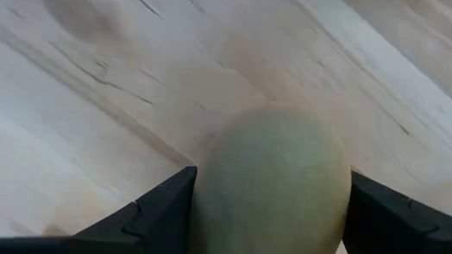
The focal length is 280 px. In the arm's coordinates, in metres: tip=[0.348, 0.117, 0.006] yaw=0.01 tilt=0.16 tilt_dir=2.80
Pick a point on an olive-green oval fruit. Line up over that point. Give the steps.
Olive-green oval fruit: at (268, 191)
Where the gripper would land: (267, 174)
Gap right in the image: about 0.002 m
Gap up in the image: about 0.011 m, after correcting for the viewing angle (in raw pixels, the point is below the landing spot)
Image right, in the arm's axes = (cos(yaw), sin(yaw)) = (cos(0.01), sin(0.01)) = (1.000, 0.010)
Image up, in the arm's axes = (-sin(yaw), cos(yaw)) = (-0.010, 1.000)
Move = gap right * image right + gap up * image up = 0.002 * (1.000, 0.010) + 0.011 * (-0.010, 1.000) = (0.002, 0.011) m
New position = tip + move = (0.348, 0.117) + (0.002, 0.011) = (0.350, 0.128) m
Distance to move = sqrt(0.002^2 + 0.011^2) = 0.011 m
Lined up before moving (within 0.02 m)? 0.011 < 0.02, so yes
